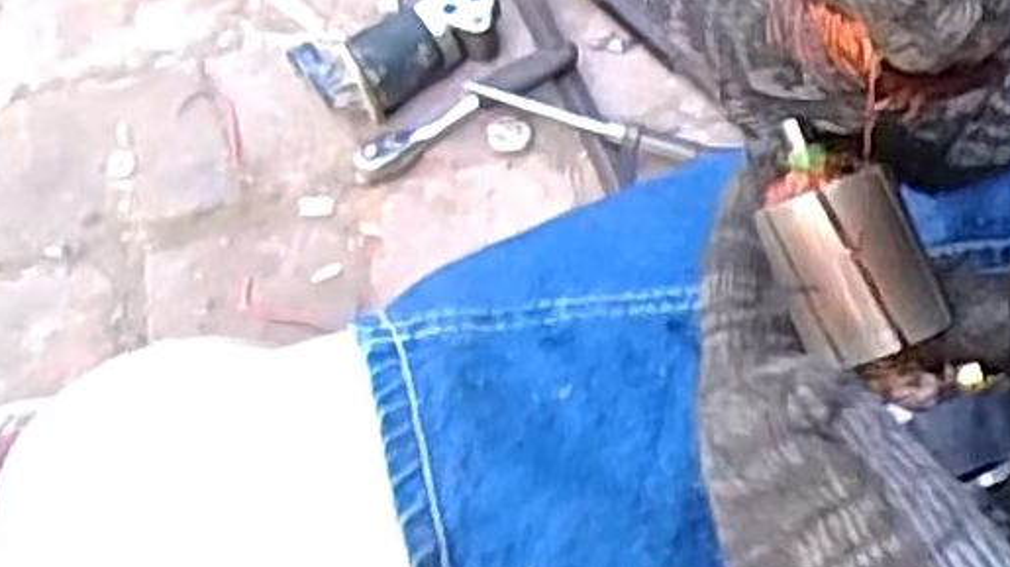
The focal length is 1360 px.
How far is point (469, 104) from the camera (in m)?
0.81
